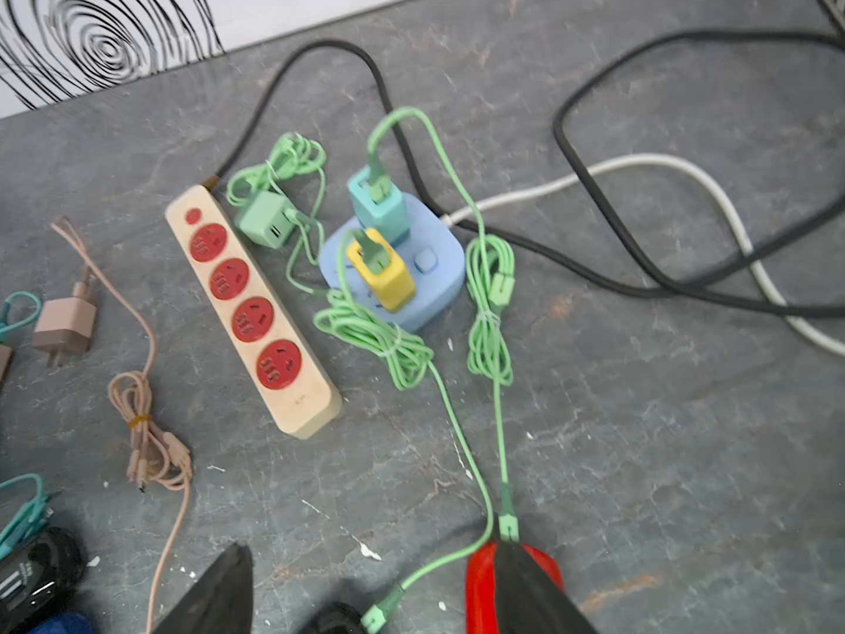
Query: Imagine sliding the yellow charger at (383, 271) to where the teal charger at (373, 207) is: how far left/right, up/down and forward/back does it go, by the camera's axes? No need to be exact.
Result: 6 mm to the left; 44 mm up; 19 mm forward
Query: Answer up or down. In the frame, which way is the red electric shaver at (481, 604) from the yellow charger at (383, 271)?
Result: down
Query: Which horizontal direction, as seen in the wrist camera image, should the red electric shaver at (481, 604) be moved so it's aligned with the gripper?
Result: left
